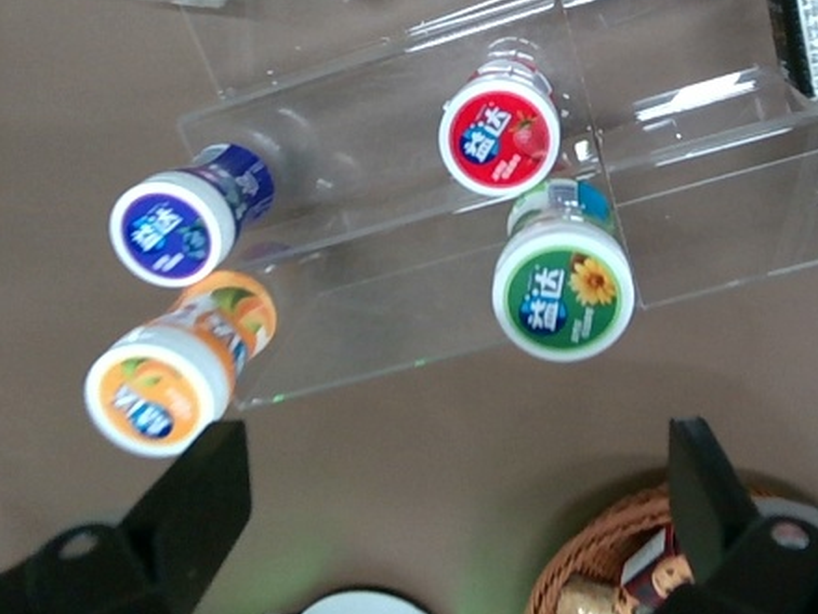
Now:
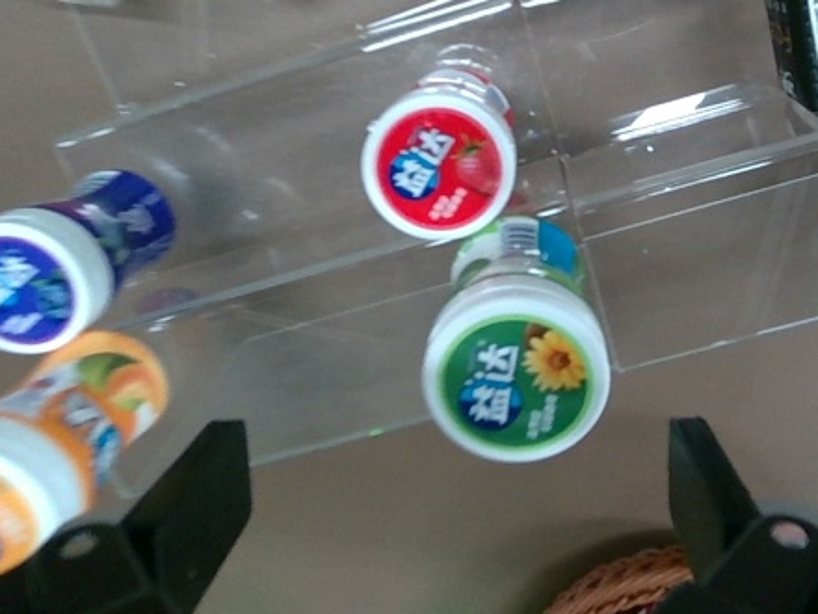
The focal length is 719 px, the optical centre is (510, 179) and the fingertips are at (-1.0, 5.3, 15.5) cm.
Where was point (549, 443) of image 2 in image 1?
[586, 346]
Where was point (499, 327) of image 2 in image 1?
[550, 255]
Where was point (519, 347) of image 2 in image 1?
[565, 270]
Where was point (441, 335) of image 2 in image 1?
[505, 263]
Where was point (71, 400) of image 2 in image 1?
[212, 320]
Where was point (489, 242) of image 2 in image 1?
[539, 198]
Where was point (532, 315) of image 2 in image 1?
[575, 246]
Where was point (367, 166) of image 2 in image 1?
[442, 137]
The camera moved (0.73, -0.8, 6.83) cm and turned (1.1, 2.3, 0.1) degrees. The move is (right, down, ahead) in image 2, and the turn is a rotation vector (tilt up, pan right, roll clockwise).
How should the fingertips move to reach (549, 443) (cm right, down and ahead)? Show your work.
Match in image 1: (586, 346)
Lens distortion: small
With the camera's turn undone = (586, 346) rotated by (-1.1, -2.3, -0.1) degrees = (558, 360)
Disparity in y = 360 - 443 = -83 px
Pixels from centre = 360 - 179 = 181 px
Depth = (focal length × move down - pixels from centre × move ahead) / disparity = (719 × (-0.8) - 181 × 6.83) / (-83) = (-575.2 - 1236.23) / (-83) = -1811.43 / (-83) = 21.8 cm
Right of the camera = (x - centre x) × depth / focal length = (549 - 510) × 21.8 / 719 = 1.2 cm
Down from the camera = (y - centre y) × depth / focal length = (443 - 179) × 21.8 / 719 = 8.0 cm
From the fingertips = (right, down, depth) - fingertips = (1.2, 8.0, 21.8) - (-1.0, 5.3, 15.5) = (2.2, 2.7, 6.3) cm
Between the fingers? no
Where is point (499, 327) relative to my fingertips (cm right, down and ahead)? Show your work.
Match in image 1: (550, 255)
Lens distortion: small
With the camera's turn undone = (550, 255) rotated by (-1.1, -2.3, -0.1) degrees = (521, 269)
Disparity in y = 269 - 327 = -58 px
Pixels from centre = 269 - 179 = 90 px
Depth = (focal length × move down - pixels from centre × move ahead) / disparity = (719 × (-0.8) - 90 × 6.83) / (-58) = (-575.2 - 614.7) / (-58) = -1189.9 / (-58) = 20.5 cm
Right of the camera = (x - centre x) × depth / focal length = (499 - 510) × 20.5 / 719 = -0.3 cm
Down from the camera = (y - centre y) × depth / focal length = (327 - 179) × 20.5 / 719 = 4.2 cm
From the fingertips = (right, down, depth) - fingertips = (-0.3, 4.2, 20.5) - (-1.0, 5.3, 15.5) = (0.7, -1.1, 5.0) cm
Between the fingers? no
